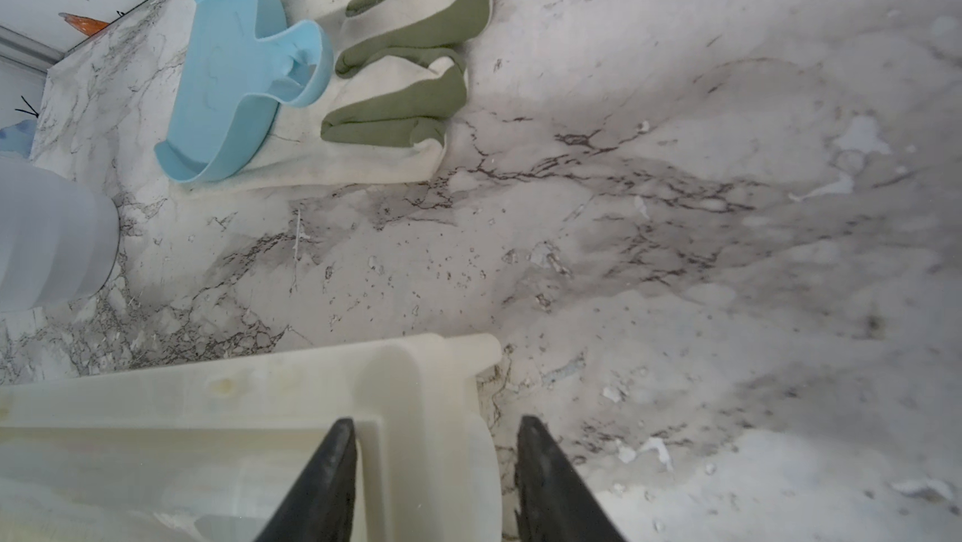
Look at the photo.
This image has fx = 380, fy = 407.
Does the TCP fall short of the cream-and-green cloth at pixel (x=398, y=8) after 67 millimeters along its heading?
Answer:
Yep
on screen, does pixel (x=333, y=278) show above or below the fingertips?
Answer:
Pixel (x=333, y=278) appears above the fingertips in the image.
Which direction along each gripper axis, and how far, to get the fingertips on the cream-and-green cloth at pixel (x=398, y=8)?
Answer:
It's 1.8 centimeters to the left, 9.6 centimeters up and 16.2 centimeters forward in the gripper's frame.
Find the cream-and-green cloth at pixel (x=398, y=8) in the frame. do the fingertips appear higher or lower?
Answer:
In the frame, the fingertips appear lower than the cream-and-green cloth at pixel (x=398, y=8).
